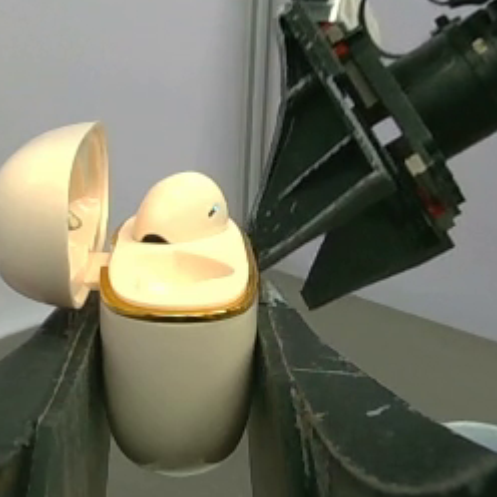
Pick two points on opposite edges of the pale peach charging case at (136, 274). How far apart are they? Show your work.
True size ≈ 5.7 cm
Endpoints: (40, 136), (243, 427)
Apparent size = √((243 − 40)² + (427 − 136)²) = 355 px
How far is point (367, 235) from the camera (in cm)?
43.3
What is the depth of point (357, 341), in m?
0.820
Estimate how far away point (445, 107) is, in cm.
36.6
